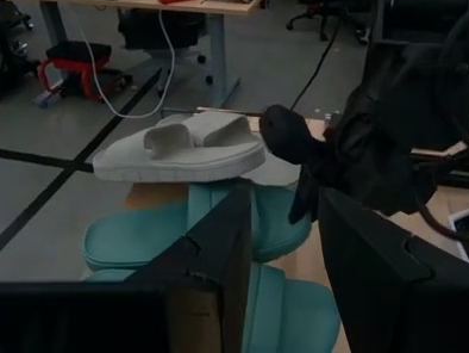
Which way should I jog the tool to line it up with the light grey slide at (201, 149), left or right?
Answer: left
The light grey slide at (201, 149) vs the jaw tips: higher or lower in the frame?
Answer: higher
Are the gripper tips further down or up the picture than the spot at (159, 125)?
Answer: down
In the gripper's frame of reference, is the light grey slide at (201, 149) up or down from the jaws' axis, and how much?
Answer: 12.6cm down
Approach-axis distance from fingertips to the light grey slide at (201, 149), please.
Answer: 37.4cm
